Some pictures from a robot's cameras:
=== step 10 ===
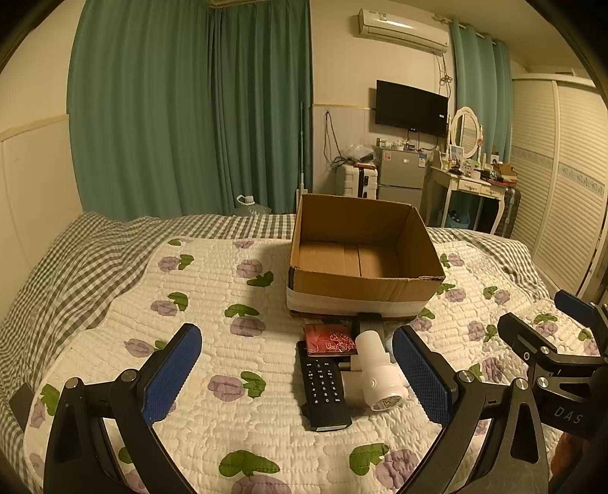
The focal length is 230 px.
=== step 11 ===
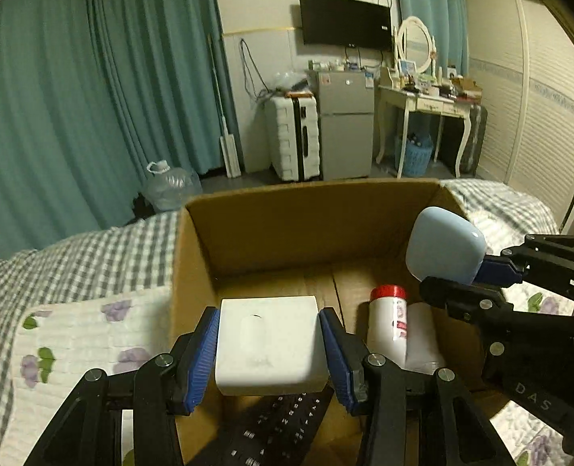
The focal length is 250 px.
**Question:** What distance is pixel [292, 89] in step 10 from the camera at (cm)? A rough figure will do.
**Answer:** 173

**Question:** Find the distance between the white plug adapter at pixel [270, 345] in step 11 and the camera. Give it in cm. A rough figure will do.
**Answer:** 10

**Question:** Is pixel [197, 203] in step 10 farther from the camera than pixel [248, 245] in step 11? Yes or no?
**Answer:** Yes

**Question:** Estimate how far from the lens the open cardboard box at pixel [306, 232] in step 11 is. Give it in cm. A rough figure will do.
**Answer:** 21

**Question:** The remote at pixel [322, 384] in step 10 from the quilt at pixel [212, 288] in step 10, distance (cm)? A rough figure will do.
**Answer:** 24

